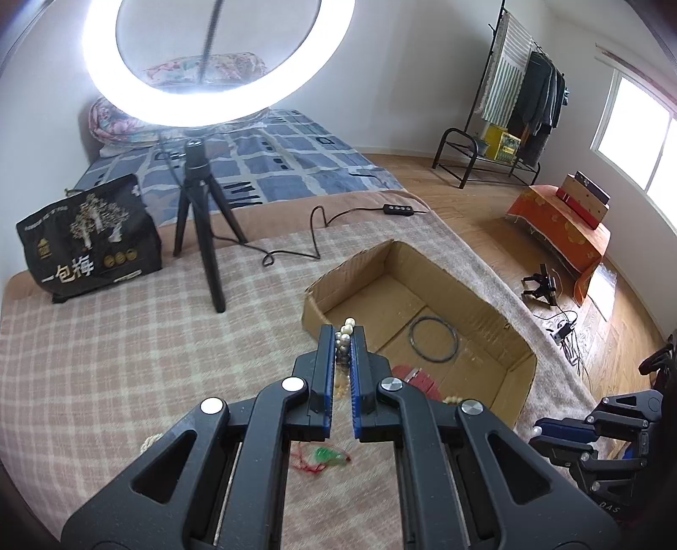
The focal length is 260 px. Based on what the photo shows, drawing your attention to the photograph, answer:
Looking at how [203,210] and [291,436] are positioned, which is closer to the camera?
[291,436]

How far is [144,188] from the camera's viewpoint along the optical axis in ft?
1.525

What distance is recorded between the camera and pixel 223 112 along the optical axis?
0.651 feet

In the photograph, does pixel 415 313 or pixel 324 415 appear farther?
pixel 415 313

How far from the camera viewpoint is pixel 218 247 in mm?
367

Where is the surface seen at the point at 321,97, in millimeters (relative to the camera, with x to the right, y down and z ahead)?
(-109, -1010, 1319)

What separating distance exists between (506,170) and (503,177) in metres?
0.273

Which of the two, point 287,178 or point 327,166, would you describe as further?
point 327,166

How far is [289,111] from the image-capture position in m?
1.203

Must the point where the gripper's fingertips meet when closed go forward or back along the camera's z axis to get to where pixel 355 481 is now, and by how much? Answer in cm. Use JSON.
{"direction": "forward", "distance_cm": 5.0}

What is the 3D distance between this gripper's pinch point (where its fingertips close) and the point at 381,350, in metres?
0.176

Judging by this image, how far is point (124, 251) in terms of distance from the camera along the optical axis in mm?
261

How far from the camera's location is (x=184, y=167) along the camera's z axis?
23.2cm

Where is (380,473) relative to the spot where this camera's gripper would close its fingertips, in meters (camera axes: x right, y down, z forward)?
(0.039, 0.161, 0.058)

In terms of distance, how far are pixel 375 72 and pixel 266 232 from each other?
151.9 centimetres

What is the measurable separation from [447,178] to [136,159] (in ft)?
6.081

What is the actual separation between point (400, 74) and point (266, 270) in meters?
1.717

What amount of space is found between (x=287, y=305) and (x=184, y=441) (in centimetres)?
27.0

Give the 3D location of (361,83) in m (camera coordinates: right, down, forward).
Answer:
(0.132, -1.147, 1.337)

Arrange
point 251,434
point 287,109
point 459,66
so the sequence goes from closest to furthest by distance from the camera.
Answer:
point 251,434 → point 287,109 → point 459,66

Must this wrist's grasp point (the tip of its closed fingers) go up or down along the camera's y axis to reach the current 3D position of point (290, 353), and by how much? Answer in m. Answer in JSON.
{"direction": "down", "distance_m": 0.060}

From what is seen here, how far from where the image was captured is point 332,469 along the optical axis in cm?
18.8

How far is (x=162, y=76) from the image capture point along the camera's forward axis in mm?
147

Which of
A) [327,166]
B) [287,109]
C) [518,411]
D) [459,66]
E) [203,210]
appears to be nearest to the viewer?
[518,411]

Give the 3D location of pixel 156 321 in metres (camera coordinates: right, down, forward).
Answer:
(-0.226, 0.066, 0.258)

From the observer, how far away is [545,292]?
86.9 centimetres

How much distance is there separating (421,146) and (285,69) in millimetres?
2007
